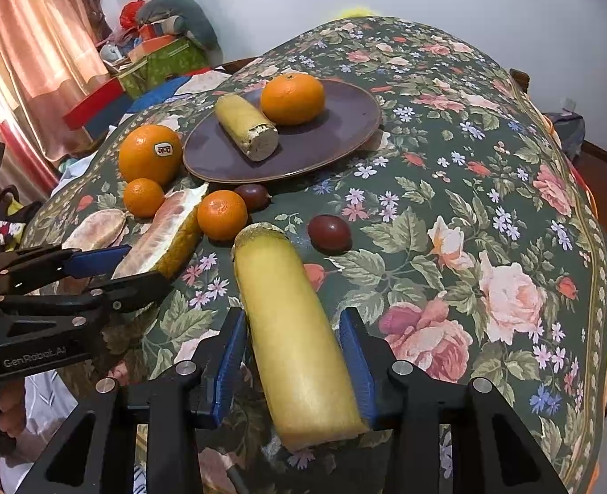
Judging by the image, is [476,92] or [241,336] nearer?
[241,336]

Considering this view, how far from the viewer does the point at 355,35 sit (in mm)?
445

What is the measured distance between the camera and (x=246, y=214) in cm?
17.6

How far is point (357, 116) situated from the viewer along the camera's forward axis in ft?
0.794

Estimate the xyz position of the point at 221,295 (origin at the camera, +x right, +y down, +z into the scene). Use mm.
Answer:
(-46, 28, 150)

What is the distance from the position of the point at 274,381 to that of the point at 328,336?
29mm

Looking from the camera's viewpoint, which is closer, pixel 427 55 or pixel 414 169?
pixel 414 169

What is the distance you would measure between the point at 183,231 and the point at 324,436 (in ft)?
0.477

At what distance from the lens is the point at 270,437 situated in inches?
3.96

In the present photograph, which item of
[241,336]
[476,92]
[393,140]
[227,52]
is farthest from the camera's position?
[227,52]

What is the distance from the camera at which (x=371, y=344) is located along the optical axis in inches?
3.64

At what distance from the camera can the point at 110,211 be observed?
0.680 ft

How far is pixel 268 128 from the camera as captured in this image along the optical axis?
0.214 m

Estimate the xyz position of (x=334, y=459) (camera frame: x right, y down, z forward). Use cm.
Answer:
(1.4, 9.1, 9.2)

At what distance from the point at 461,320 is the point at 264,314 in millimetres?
106

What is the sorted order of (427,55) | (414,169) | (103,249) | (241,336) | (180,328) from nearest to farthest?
(241,336)
(180,328)
(103,249)
(414,169)
(427,55)

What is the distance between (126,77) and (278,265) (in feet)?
5.916

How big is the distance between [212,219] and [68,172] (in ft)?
2.762

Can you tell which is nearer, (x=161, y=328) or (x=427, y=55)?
(x=161, y=328)

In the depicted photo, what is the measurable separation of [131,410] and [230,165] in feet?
0.699

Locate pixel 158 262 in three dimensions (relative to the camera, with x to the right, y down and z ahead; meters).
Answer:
(-0.089, 0.010, 0.153)

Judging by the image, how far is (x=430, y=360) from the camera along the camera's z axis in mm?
119

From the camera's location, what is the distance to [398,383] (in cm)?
7.1
